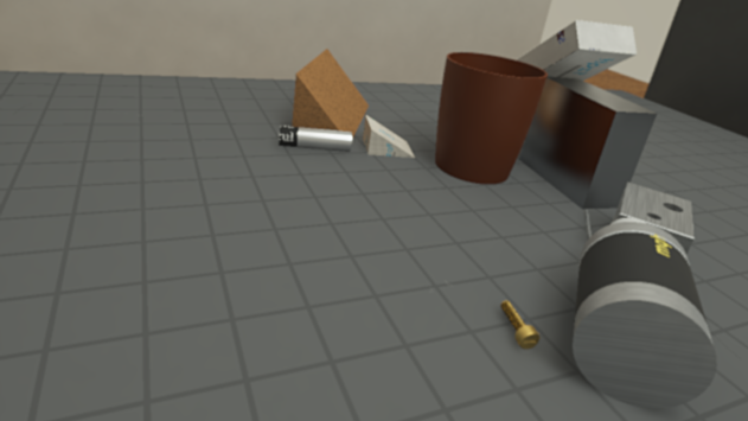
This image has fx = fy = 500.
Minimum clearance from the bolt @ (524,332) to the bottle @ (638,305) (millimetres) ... 17
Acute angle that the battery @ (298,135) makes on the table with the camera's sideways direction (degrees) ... 7
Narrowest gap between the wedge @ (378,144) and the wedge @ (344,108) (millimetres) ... 9
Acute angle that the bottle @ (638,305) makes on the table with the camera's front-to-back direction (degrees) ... 19
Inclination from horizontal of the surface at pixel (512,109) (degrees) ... 87
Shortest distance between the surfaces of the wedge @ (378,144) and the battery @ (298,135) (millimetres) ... 15
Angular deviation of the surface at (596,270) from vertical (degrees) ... 32
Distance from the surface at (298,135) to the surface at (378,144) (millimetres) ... 74
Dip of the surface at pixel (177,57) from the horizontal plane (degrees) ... 90
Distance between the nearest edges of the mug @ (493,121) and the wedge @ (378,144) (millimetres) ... 19
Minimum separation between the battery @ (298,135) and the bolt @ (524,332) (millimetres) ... 221
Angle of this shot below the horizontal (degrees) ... 29
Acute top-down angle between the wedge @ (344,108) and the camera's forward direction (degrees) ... 3
